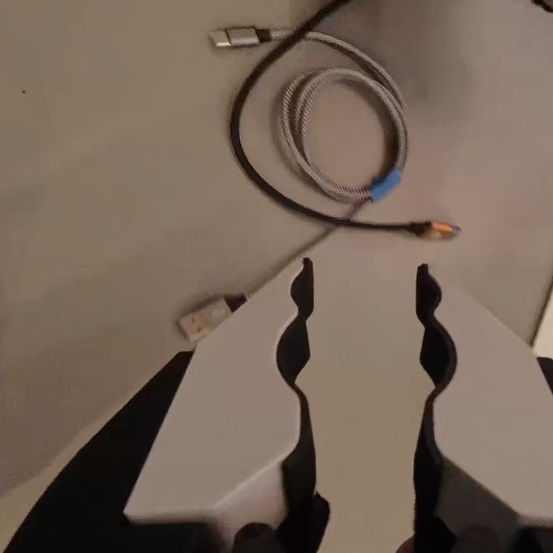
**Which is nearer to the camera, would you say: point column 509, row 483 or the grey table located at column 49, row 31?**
Point column 509, row 483.

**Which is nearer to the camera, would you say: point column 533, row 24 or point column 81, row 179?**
Point column 81, row 179.

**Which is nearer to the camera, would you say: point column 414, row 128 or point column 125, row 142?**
Point column 125, row 142.

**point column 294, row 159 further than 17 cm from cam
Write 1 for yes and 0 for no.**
1

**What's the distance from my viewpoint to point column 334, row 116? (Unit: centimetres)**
25.8 cm.

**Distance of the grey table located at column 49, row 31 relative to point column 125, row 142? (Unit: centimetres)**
5.2 cm.

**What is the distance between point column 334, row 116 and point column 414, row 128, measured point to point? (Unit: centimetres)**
5.6 cm.

